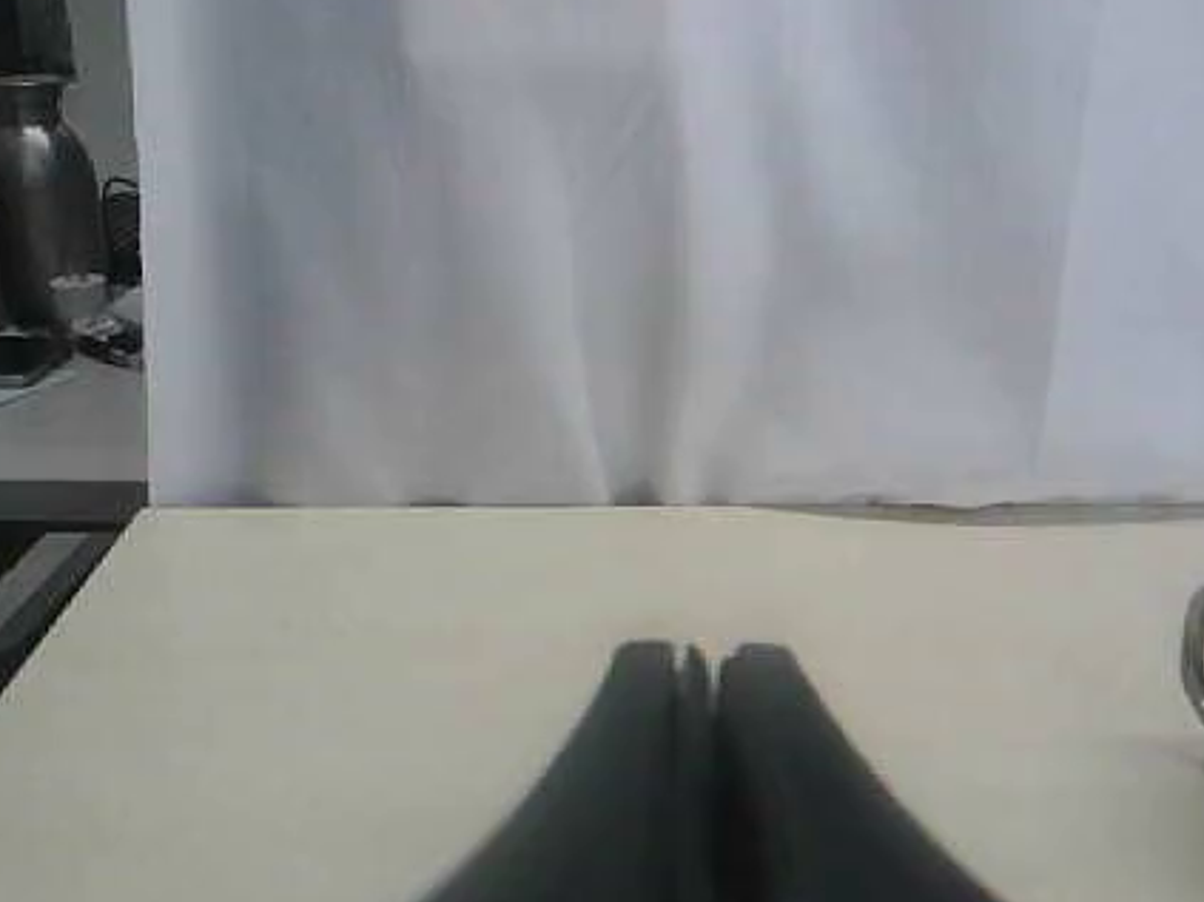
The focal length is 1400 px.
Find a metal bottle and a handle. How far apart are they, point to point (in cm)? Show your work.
Metal bottle: pixel (35, 160), depth ≈ 96.7 cm
Handle: pixel (1199, 692), depth ≈ 50.6 cm
Gap across the image ≈ 70.0 cm
Depth gap = 96.7 − 50.6 = 46.1 cm
Straight-line distance = √(gap across the image² + depth gap²) = √(70.0² + 46.1²) = 83.8 cm
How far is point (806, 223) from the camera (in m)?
0.652
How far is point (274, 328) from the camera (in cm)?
66.2
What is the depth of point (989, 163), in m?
0.645
